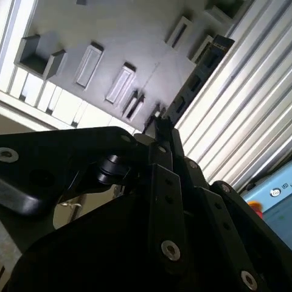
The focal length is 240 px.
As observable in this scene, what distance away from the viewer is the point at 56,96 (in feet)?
1.13

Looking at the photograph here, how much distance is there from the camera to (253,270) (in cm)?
6.6

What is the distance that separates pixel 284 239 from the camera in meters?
0.43

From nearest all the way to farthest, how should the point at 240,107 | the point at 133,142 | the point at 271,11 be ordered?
the point at 133,142 → the point at 271,11 → the point at 240,107

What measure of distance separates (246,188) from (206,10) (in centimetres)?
28.6

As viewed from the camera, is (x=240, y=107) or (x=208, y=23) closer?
(x=208, y=23)

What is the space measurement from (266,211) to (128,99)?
293 millimetres

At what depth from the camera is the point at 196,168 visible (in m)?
0.12

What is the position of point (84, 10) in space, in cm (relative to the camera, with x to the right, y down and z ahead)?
(-7.2, -15.9, 28.2)

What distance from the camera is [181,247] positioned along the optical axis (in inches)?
2.57

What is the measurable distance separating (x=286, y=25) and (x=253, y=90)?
8.6 centimetres

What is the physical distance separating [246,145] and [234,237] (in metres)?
0.33

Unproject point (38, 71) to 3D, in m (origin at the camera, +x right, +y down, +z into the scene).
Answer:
(-0.127, -0.088, 0.286)

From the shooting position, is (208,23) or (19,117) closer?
(208,23)

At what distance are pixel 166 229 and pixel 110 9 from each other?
0.28m

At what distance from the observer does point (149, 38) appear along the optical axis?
0.30m

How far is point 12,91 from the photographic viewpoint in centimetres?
33.9

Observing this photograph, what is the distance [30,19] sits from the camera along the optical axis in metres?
0.29

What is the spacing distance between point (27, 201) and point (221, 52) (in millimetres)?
130

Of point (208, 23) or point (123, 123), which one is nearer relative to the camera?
point (208, 23)

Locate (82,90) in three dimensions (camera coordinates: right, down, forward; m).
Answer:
(-0.087, -0.075, 0.328)

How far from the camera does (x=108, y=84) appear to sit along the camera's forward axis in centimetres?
32.4

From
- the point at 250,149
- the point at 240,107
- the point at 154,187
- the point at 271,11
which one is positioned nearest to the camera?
the point at 154,187
